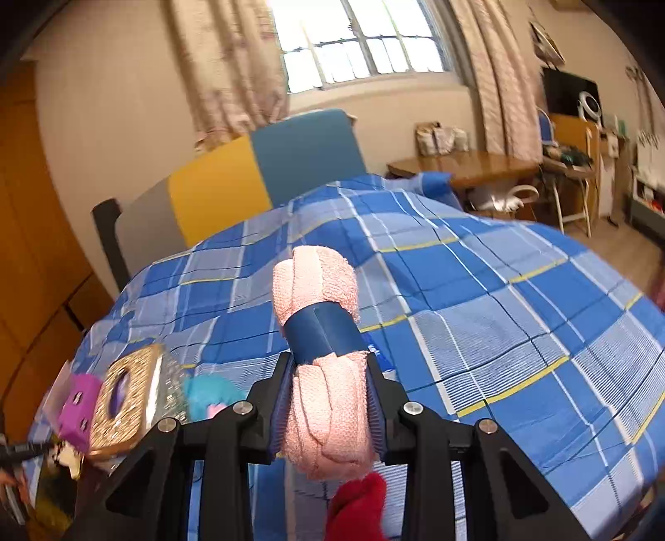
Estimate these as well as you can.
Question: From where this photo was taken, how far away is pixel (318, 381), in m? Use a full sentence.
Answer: The camera sees pixel (318, 381) at a depth of 0.101 m.

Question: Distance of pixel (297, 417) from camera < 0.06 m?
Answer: No.

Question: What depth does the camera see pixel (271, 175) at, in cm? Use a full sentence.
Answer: The z-distance from the camera to pixel (271, 175) is 84.2 cm.

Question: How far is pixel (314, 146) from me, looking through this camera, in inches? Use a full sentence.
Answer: The z-distance from the camera to pixel (314, 146) is 32.6 in.

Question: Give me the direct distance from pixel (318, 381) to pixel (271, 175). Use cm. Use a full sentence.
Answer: Taking depth into account, pixel (318, 381) and pixel (271, 175) are 89.0 cm apart.

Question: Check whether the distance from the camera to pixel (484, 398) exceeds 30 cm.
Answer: No.

